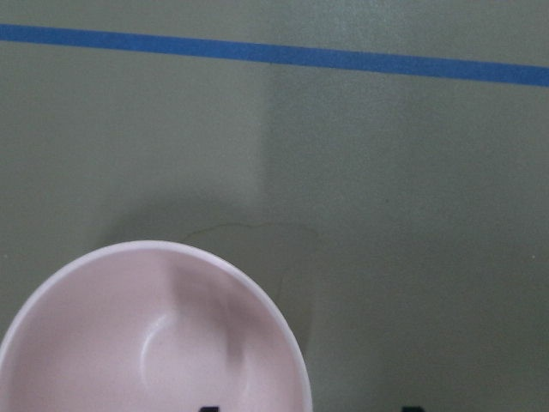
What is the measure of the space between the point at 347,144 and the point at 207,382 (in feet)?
0.44

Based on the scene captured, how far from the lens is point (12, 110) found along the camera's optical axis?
221mm

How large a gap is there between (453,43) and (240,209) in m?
0.14

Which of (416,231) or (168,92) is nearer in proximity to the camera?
(416,231)

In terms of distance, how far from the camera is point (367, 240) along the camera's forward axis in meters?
0.19

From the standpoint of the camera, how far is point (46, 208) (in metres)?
0.21

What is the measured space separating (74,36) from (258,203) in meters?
0.14

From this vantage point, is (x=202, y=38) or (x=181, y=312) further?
(x=202, y=38)

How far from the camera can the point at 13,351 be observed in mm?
148

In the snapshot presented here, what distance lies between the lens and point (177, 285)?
181mm

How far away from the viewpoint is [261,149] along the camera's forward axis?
204mm

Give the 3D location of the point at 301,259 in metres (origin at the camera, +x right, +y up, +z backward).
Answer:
(0.013, -0.027, -0.196)

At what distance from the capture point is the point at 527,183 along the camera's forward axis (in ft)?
0.62

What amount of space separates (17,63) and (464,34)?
0.797 feet

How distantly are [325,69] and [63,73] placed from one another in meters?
0.14

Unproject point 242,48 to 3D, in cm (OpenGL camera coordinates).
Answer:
(-1.7, 8.3, -21.0)

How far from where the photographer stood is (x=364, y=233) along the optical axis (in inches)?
7.65

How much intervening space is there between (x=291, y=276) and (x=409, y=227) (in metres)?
0.06

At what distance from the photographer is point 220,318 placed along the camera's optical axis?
193mm

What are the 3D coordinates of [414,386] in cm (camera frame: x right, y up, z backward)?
(6.6, -8.5, -18.5)
